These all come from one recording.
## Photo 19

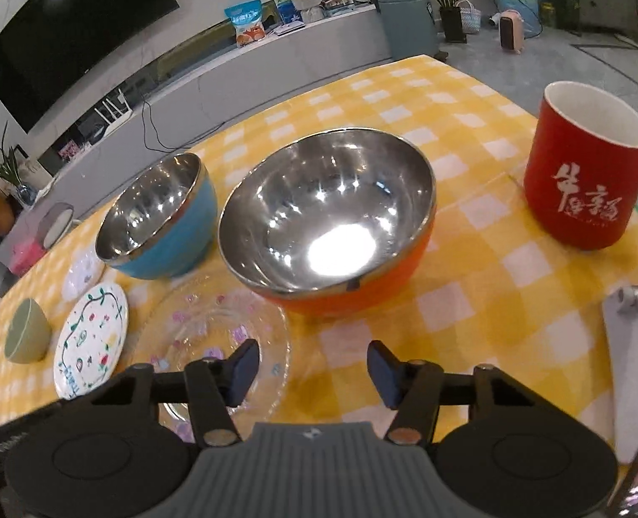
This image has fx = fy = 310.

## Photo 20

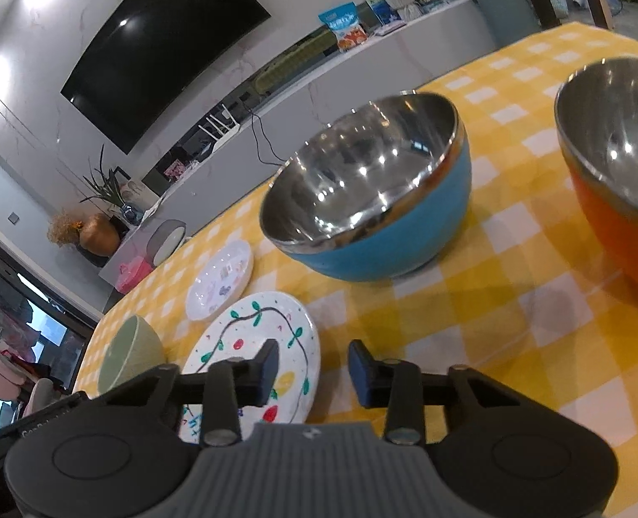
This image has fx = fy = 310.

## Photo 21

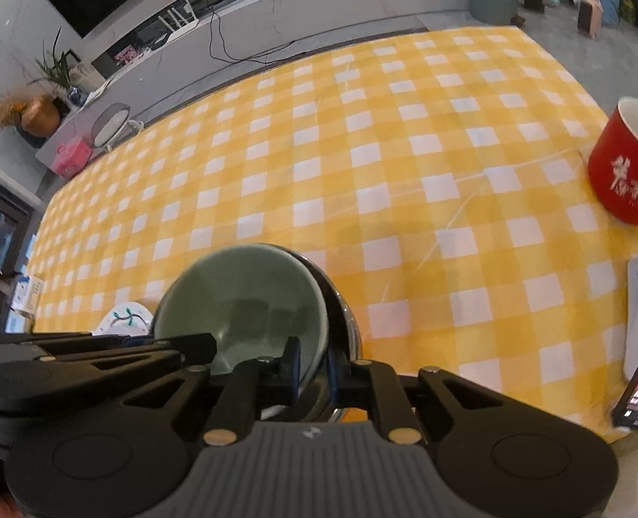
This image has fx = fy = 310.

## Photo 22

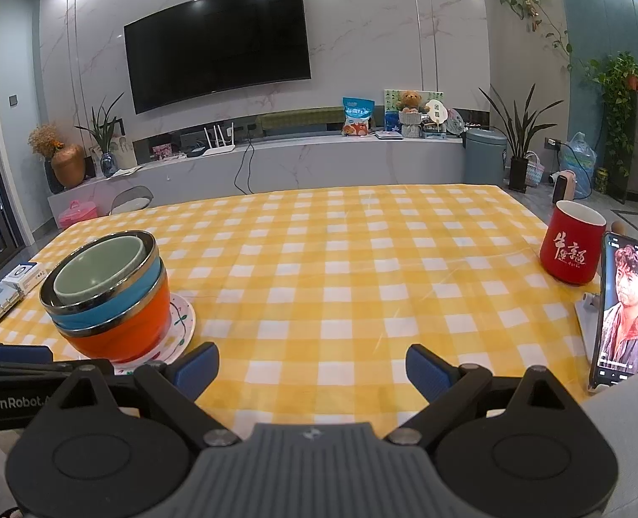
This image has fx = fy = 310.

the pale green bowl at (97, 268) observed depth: 0.245 m
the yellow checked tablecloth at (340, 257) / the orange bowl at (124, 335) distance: 0.269 m
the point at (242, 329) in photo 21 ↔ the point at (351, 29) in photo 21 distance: 1.523 m
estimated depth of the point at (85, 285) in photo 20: 2.043 m
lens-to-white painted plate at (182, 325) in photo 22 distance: 0.284 m
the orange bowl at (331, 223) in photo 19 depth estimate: 0.195 m
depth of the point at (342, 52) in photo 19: 1.262 m
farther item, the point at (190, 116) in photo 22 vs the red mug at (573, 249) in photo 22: the point at (190, 116) in photo 22
